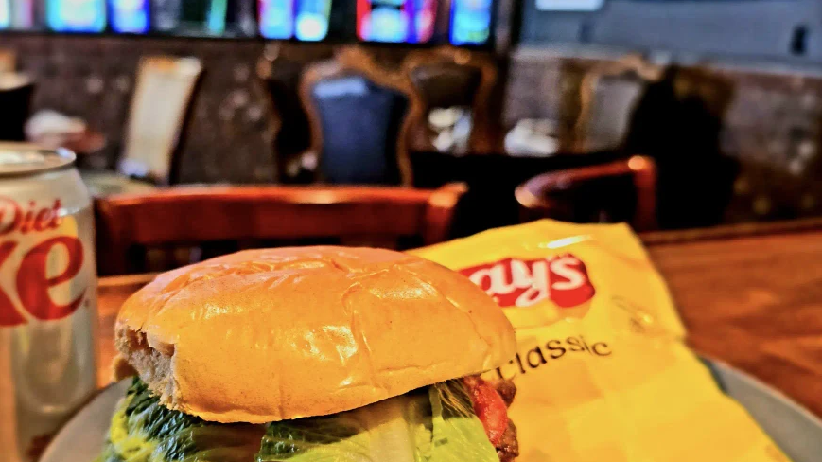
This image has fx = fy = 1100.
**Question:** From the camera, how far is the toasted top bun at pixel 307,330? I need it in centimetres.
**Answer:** 33 cm

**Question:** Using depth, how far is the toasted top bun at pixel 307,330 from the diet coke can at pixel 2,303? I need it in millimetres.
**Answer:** 103 mm

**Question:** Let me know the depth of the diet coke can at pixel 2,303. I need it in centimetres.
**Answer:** 36 cm

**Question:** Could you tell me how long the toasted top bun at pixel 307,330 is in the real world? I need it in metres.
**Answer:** 0.12 m

